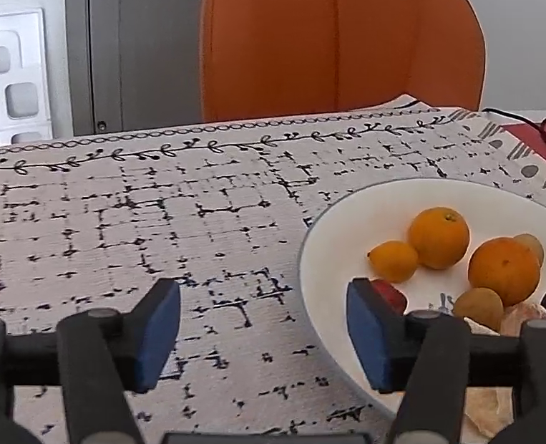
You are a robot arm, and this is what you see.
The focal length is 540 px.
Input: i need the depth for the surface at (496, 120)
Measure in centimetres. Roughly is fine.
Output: around 55 cm
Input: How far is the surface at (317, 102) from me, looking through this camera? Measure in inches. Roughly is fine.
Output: around 30 in
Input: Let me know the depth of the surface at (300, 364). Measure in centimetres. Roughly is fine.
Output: around 26 cm
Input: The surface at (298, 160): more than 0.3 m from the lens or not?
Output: yep
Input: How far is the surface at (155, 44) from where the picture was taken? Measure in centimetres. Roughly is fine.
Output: around 155 cm
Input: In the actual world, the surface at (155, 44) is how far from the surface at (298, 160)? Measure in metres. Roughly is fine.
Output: around 1.30 m
